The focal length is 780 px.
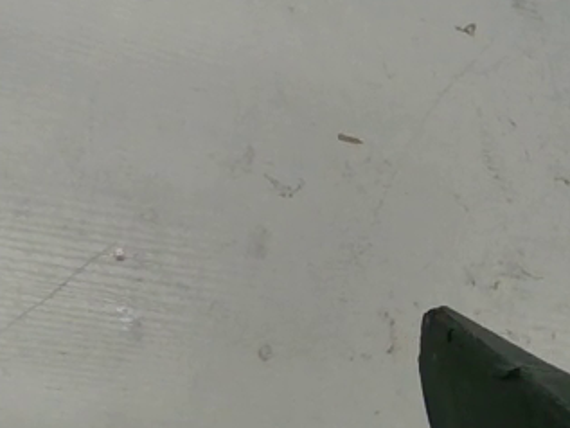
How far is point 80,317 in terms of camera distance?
325 millimetres

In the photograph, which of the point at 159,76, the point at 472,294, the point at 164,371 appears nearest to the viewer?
the point at 164,371

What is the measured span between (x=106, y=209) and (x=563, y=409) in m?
0.269

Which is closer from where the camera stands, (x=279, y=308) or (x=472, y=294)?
(x=279, y=308)

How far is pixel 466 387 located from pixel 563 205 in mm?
310

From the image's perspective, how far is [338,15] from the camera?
392 mm

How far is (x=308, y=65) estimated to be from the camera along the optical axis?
0.382 metres

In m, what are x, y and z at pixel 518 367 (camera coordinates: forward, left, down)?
(0.109, -0.032, 0.021)

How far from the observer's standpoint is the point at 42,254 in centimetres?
32.6

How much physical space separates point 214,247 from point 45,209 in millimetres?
76

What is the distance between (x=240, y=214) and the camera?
35.6 cm

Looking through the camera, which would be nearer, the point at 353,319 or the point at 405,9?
the point at 353,319

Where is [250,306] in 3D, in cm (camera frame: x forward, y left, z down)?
(34.9, 1.6, 4.2)

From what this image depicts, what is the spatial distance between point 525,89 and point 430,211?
0.089 m

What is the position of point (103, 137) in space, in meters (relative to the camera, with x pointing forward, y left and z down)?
(0.344, 0.082, -0.034)

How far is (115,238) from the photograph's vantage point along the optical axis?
33.7 cm

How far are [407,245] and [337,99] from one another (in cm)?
7.8

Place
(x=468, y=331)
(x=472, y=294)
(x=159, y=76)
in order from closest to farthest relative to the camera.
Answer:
(x=468, y=331), (x=159, y=76), (x=472, y=294)

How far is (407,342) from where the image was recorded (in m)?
0.369

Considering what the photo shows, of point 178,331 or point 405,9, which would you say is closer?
point 178,331

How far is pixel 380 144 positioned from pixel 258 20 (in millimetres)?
84

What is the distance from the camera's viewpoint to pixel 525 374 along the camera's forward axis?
0.106 meters

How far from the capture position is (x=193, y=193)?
1.153 feet
